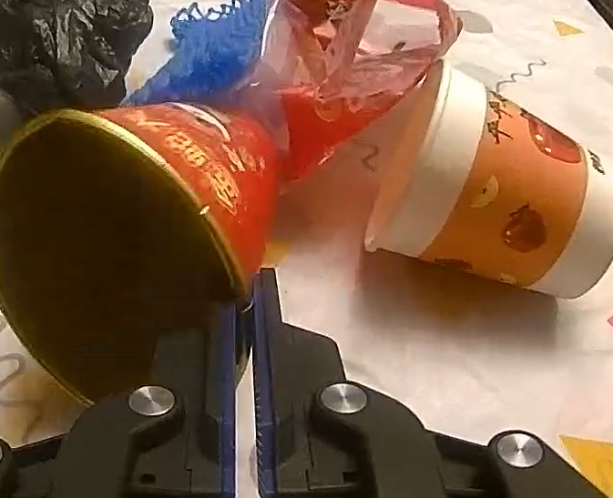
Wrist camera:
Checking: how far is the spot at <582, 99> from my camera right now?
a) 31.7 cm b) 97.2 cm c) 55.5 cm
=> a
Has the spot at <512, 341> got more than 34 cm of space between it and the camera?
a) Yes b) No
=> b
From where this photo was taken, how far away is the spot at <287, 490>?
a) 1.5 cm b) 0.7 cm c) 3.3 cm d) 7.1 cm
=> d
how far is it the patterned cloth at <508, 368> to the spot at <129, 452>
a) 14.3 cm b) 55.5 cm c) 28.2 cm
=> a
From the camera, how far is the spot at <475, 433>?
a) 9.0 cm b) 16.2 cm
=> b
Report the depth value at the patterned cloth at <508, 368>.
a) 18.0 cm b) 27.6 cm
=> a
